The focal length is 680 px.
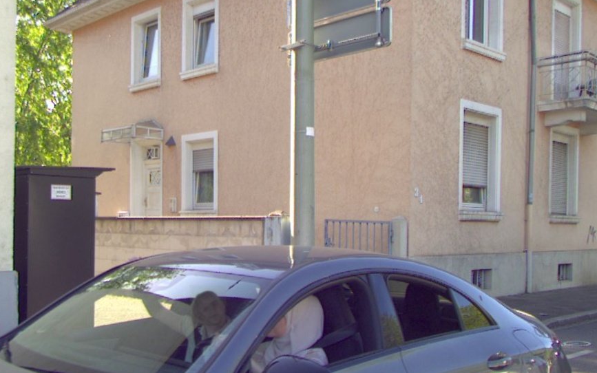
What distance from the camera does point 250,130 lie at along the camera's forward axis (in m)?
15.3

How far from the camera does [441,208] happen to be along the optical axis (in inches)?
526

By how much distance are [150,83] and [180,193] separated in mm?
3008

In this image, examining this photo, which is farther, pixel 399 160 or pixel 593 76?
pixel 593 76

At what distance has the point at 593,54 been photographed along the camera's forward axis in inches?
636

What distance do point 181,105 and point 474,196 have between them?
7073 millimetres

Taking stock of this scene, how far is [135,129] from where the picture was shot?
16588mm

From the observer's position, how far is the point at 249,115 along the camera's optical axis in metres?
15.3

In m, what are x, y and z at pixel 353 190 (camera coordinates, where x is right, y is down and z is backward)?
(1.00, 0.08, -13.46)

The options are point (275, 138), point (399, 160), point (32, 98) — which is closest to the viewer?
point (399, 160)

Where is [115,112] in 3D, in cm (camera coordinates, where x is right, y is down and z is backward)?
(-515, -201, -1878)

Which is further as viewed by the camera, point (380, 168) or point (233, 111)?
point (233, 111)

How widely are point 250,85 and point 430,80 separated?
4.06 meters

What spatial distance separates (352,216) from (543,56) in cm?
644

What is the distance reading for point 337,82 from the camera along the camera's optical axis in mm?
13801

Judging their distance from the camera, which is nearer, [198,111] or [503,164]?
[503,164]

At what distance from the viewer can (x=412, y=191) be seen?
41.7 feet

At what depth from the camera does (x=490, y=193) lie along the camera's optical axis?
15237mm

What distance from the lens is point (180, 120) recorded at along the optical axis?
16.9 metres

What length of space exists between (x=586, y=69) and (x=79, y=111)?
13690mm

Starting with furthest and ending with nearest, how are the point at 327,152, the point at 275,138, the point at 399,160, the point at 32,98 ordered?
the point at 32,98, the point at 275,138, the point at 327,152, the point at 399,160

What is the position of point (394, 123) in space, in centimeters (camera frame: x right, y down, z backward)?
(168, -109, -1295)

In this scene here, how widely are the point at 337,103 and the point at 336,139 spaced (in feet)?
2.19
